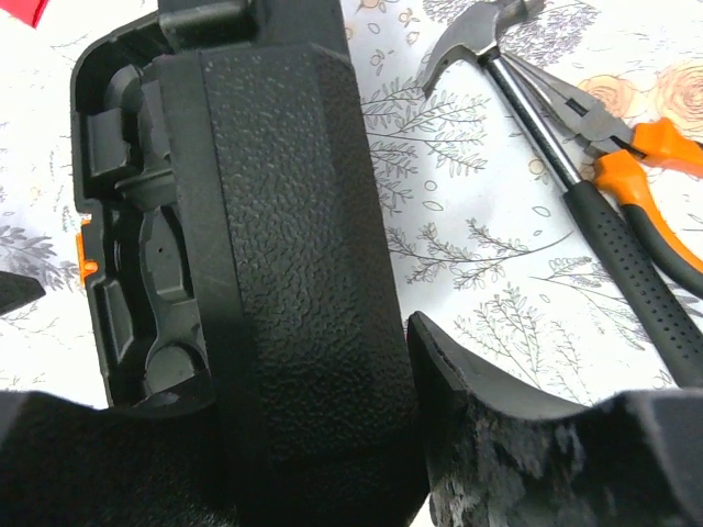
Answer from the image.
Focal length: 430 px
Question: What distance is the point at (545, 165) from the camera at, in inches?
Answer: Somewhere near 8.6 in.

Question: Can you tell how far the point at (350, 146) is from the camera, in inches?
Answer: I'd estimate 3.3 in.

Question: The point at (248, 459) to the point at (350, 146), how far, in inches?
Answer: 2.4 in

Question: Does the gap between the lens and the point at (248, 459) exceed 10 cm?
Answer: no

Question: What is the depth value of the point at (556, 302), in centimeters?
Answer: Approximately 21.6 cm.

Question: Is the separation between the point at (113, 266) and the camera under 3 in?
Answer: no

